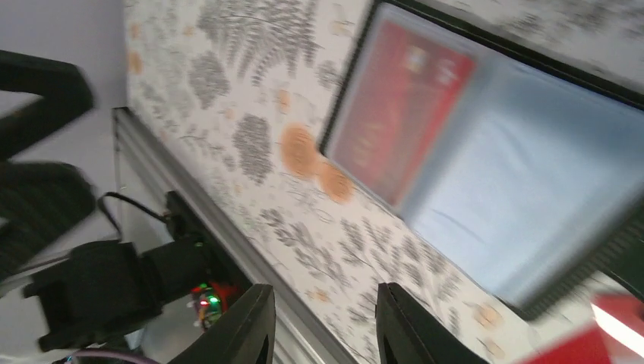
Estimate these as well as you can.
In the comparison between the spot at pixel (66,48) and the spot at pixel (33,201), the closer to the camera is the spot at pixel (33,201).
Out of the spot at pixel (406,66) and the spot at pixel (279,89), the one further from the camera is the spot at pixel (279,89).
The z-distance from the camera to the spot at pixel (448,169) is 16 cm.
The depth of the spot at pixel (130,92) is 47 cm.
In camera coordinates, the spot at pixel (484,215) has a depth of 15 cm.
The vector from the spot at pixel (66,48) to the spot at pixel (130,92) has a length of 9 cm.
